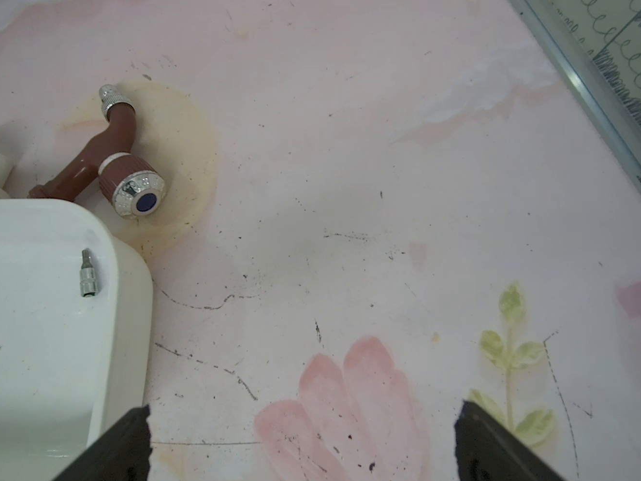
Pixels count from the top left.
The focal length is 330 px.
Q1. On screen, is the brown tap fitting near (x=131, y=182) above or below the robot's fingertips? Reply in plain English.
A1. In the image, the brown tap fitting near (x=131, y=182) is above the robot's fingertips.

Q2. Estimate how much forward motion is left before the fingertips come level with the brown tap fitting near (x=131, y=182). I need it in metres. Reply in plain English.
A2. Projected onto the approach axis, the distance from the fingertips to the brown tap fitting near (x=131, y=182) comes to 0.148 m.

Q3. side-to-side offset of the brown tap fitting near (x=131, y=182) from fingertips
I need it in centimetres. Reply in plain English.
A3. The TCP must translate sideways to align with the brown tap fitting near (x=131, y=182), by 11.5 cm left.

